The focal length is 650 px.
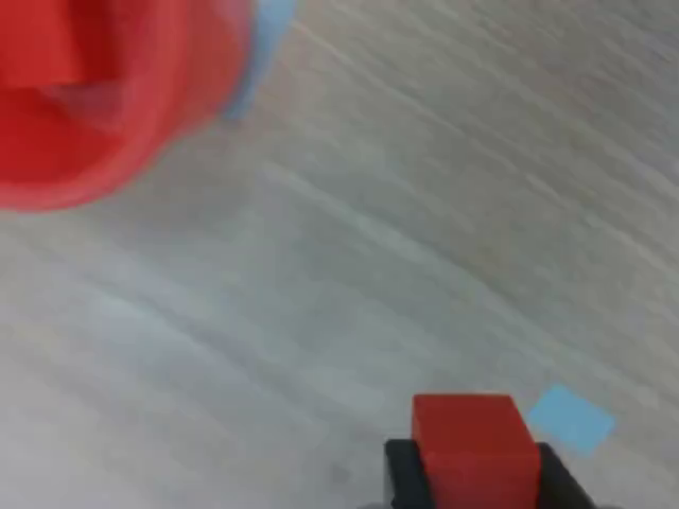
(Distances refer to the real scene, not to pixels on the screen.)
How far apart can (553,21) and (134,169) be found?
125mm

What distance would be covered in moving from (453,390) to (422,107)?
104 mm

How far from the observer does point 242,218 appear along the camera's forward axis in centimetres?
22.9

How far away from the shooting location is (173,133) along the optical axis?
0.515 ft

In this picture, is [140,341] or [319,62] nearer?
[319,62]

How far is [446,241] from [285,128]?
0.065m

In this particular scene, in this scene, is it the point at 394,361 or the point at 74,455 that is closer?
the point at 394,361

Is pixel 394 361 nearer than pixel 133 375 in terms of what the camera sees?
Yes

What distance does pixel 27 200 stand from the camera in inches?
6.14

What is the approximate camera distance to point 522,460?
0.435ft

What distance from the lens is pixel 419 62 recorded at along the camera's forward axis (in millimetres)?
198

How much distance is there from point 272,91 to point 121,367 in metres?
0.129

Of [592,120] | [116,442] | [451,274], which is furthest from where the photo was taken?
[116,442]

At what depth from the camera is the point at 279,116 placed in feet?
0.696

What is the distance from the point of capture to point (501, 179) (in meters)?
0.208

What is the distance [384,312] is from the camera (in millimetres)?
233

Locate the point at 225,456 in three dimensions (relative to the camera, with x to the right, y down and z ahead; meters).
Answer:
(-0.047, 0.083, 0.270)

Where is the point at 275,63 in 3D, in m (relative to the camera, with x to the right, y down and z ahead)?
(-0.020, -0.061, 0.206)

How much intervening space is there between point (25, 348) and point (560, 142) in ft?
0.716

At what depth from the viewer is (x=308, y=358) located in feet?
0.806

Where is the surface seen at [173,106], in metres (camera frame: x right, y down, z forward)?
(-0.036, -0.033, 0.142)

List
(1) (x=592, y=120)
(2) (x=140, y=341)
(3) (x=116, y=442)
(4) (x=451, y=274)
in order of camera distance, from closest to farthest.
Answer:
(1) (x=592, y=120) → (4) (x=451, y=274) → (2) (x=140, y=341) → (3) (x=116, y=442)

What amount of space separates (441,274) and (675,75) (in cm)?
9.1
